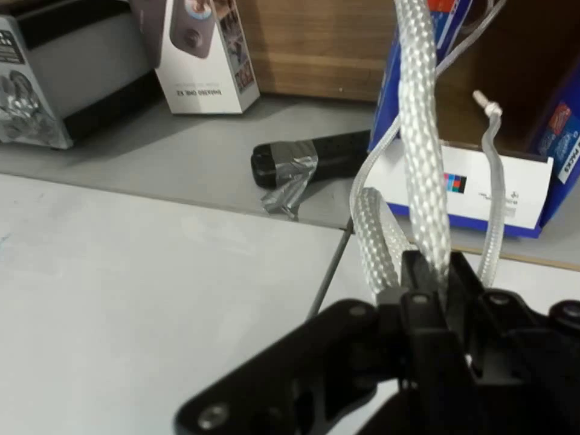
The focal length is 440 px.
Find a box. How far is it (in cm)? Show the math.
Position in the image: (195, 41)
Endpoints: (153, 65), (245, 40)
Size in pixels = sqrt((245 - 153)^2 + (65 - 40)^2) = 95 px
True size: about 12.6 cm
Distance = focal length * true size / size in pixels = 440 * 12.6 / 95 = 58.4 cm
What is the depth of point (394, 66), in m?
0.325
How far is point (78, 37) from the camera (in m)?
0.497
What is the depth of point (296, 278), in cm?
38.2
